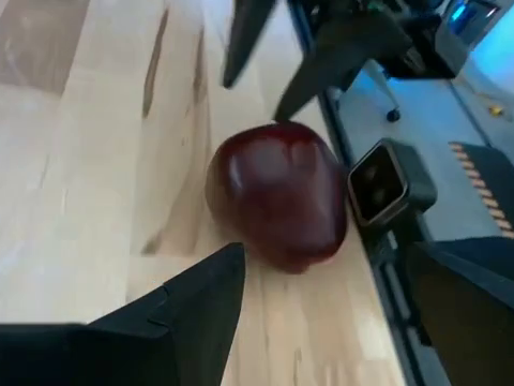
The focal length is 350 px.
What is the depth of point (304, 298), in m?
0.188
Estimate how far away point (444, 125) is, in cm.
174.4
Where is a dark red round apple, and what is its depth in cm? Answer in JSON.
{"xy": [275, 187], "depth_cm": 15.5}
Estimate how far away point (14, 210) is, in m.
0.156
